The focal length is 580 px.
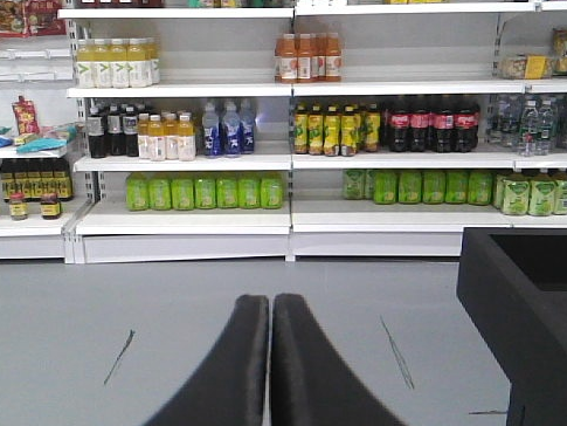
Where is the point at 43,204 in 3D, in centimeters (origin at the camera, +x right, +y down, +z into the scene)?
(-103.3, -3.8, 247.9)

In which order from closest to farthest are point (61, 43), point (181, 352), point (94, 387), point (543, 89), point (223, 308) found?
point (94, 387)
point (181, 352)
point (223, 308)
point (543, 89)
point (61, 43)

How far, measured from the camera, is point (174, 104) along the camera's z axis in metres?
2.532

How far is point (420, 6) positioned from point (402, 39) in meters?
0.368

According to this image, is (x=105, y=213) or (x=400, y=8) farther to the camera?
(x=105, y=213)

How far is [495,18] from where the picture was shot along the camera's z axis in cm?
248.7

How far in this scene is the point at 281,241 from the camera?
2420mm

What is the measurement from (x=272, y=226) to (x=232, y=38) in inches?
33.53

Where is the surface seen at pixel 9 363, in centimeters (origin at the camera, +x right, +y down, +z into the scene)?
(-83.3, 45.7, 177.4)

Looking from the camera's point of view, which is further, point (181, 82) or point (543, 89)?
point (181, 82)

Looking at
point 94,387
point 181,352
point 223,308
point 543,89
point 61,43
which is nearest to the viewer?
point 94,387

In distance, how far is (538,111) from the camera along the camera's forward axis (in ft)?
7.761

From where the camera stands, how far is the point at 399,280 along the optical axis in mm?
2295

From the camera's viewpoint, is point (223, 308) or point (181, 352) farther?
point (223, 308)

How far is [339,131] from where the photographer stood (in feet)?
7.868

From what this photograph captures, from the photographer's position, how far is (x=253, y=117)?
8.136ft

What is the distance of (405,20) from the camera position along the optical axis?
248.4cm

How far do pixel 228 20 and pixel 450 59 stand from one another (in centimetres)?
98.9

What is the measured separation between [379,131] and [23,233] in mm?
1541

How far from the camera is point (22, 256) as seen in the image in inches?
94.50

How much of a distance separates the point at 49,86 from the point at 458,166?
1822mm

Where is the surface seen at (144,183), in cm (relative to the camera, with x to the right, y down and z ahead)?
(-61.5, -13.1, 253.4)

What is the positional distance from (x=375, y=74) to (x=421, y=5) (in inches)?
18.04
